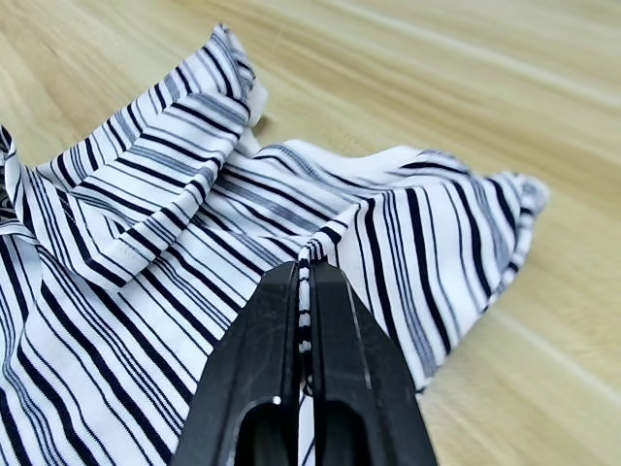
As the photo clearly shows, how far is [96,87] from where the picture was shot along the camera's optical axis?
26.3cm

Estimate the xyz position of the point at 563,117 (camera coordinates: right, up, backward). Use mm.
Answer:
(184, 96, -211)

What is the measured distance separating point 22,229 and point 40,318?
6.0 centimetres

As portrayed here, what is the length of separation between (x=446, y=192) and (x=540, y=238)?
6.5 cm

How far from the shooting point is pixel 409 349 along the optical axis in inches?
4.58

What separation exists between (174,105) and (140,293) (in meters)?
0.120

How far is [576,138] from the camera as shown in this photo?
0.198 m

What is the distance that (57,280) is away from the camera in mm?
143

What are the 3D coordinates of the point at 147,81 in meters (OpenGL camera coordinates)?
(-0.145, 0.153, -0.265)

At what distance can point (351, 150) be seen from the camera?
20.0cm

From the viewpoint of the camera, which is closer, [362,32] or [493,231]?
[493,231]

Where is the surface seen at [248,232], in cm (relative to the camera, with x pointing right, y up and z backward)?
(-3.1, 1.0, -15.4)

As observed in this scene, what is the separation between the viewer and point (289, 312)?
0.223 feet

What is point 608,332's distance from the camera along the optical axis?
0.126 metres

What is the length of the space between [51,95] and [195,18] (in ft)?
0.589

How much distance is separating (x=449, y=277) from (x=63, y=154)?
243 millimetres

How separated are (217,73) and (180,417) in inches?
7.60

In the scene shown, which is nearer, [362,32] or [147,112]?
[147,112]

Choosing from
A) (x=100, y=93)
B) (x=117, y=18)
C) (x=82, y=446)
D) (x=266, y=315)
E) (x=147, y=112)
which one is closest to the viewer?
(x=266, y=315)

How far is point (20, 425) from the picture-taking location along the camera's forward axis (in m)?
0.116

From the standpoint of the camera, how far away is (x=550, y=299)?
13.5 centimetres

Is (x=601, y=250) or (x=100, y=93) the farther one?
(x=100, y=93)

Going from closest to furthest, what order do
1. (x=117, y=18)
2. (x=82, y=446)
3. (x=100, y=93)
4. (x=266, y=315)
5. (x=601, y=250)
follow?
1. (x=266, y=315)
2. (x=82, y=446)
3. (x=601, y=250)
4. (x=100, y=93)
5. (x=117, y=18)
